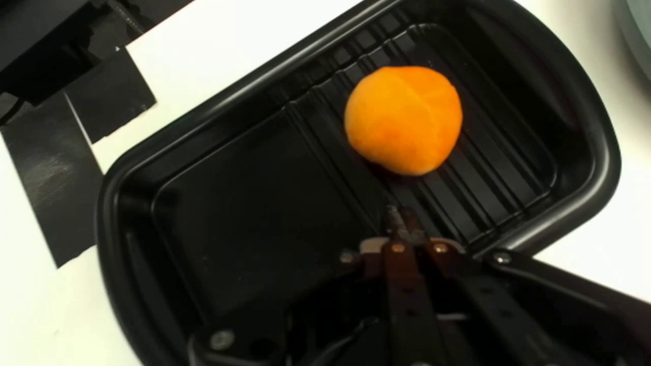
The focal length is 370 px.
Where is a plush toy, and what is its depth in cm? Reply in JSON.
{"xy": [404, 120], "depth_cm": 16.8}
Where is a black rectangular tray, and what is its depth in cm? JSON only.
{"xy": [218, 218], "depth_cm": 21.3}
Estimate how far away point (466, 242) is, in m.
0.196
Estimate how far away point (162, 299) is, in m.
0.187
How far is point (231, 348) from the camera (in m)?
0.084
